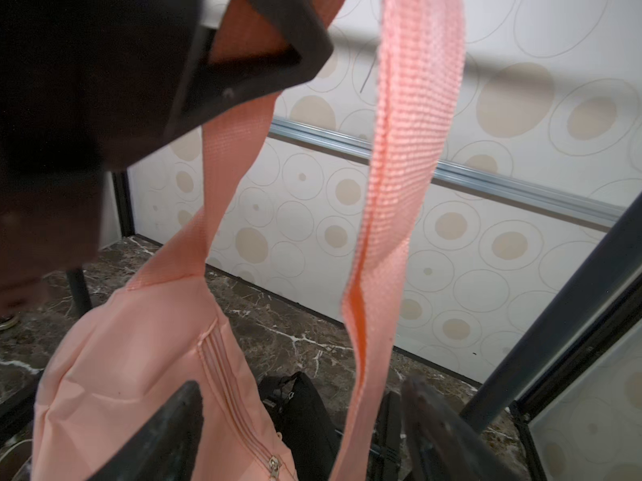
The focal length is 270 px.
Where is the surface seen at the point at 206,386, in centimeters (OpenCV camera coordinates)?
(-7.3, 8.7, 16.6)

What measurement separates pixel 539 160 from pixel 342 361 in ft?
1.725

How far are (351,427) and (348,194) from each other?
55.2 cm

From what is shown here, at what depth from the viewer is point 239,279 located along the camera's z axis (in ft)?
2.517

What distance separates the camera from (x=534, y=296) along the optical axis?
0.589m

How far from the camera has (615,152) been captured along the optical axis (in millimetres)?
460

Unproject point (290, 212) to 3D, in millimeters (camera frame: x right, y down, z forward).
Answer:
(-80, -66, 674)

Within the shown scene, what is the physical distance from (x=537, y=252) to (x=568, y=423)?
1.111 ft

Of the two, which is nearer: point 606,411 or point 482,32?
point 482,32

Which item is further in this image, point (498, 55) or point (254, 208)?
point (254, 208)

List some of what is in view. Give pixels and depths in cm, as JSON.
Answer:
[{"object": "black bag", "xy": [306, 416], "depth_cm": 39.4}]

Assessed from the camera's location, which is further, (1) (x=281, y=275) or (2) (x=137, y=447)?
(1) (x=281, y=275)

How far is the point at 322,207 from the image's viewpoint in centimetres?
64.5

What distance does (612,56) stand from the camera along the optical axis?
416mm

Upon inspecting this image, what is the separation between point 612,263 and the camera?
18.6 centimetres

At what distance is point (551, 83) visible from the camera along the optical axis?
44.5cm

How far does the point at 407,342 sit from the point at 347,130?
0.523m

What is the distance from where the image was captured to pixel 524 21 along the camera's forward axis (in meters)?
0.424
